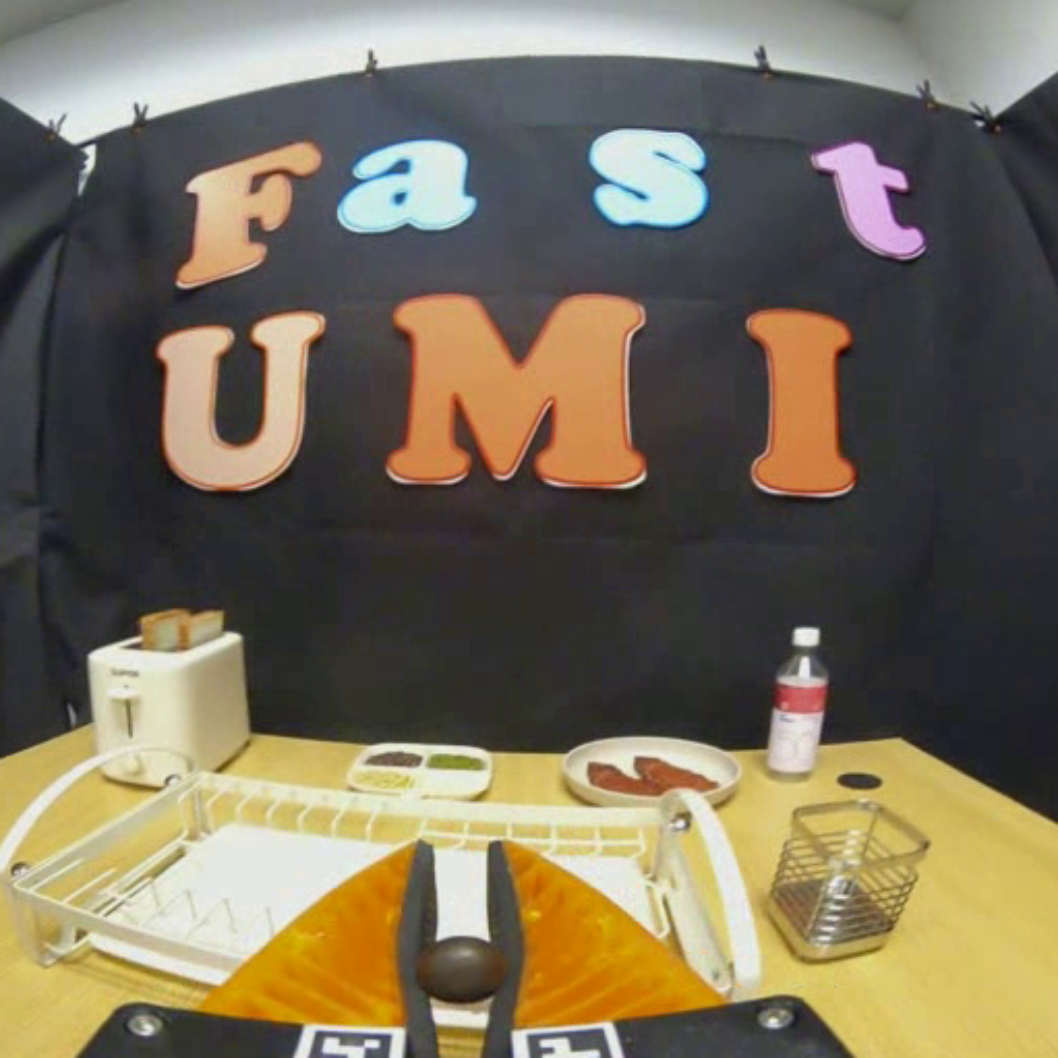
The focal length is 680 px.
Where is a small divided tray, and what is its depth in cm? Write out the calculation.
Location: (421, 769)
Endpoints: (349, 768), (493, 775)
Span in pixels = √((493 − 349)² + (775 − 768)²) = 144 px
True span ≈ 15.7 cm
Depth = focal length × true span ÷ span in pixels = 680 × 15.7 ÷ 144 = 74.1 cm
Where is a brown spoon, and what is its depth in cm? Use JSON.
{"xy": [462, 970], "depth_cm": 8.9}
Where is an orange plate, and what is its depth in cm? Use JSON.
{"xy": [334, 976], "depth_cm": 8.8}
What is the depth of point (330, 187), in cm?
95.8
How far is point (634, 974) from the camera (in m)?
0.086
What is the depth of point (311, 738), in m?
0.930
